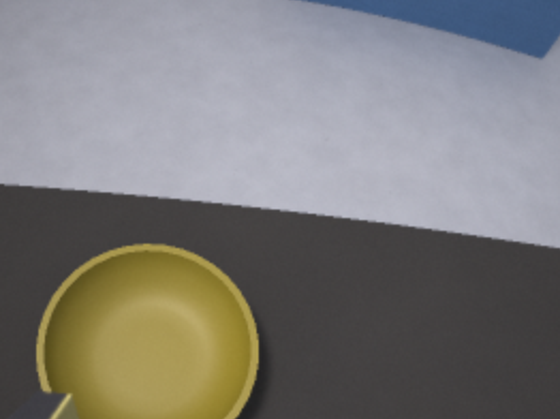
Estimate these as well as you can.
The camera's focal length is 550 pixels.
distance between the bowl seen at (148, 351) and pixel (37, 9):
133.5 centimeters.
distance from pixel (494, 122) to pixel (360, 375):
122.0 centimeters.
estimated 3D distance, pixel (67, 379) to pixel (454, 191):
106.8 centimeters.
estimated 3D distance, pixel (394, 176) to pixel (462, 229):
18.3 centimeters.
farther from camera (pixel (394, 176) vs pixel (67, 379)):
Pixel (394, 176).
